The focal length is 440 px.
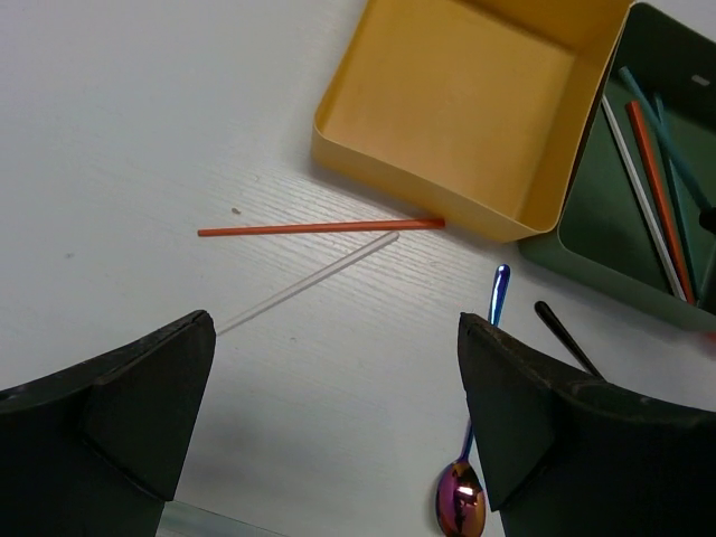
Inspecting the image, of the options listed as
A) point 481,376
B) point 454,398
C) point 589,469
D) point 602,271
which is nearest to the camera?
point 589,469

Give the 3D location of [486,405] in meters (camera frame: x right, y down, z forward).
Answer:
(0.036, 0.035, 0.117)

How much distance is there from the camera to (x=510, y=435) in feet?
0.325

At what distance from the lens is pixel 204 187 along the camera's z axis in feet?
1.074

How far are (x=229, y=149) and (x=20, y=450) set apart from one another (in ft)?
0.978

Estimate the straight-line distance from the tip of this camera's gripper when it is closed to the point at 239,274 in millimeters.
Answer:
192

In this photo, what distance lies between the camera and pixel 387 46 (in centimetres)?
35.6

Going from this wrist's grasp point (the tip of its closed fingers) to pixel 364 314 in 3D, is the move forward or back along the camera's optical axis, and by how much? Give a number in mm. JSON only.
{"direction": "forward", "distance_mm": 186}

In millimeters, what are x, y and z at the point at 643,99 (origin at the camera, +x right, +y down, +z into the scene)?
(258, -153, 381)

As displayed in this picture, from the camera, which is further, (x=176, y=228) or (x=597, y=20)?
(x=597, y=20)

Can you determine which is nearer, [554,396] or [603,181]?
[554,396]

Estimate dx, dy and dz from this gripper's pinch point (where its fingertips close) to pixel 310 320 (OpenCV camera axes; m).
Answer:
(-0.024, 0.019, 0.180)

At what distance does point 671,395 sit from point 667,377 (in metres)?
0.015

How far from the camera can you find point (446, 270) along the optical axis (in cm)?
34.8

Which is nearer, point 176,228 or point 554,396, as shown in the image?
point 554,396

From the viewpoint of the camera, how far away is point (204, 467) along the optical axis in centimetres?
31.0

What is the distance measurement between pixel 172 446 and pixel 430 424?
25.4cm

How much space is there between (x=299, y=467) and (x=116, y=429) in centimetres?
25.5

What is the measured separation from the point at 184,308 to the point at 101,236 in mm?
79

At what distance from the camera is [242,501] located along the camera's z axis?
311mm

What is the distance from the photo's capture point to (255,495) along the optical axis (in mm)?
313

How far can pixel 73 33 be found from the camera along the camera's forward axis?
12.78 inches

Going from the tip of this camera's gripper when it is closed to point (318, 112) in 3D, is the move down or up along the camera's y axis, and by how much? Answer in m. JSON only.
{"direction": "up", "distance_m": 0.126}

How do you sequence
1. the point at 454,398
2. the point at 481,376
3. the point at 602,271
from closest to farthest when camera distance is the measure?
the point at 481,376, the point at 602,271, the point at 454,398

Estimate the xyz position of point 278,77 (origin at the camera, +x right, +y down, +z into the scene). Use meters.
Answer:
(-0.056, -0.153, 0.343)

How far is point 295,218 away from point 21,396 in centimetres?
26.7

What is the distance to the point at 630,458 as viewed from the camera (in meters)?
0.057
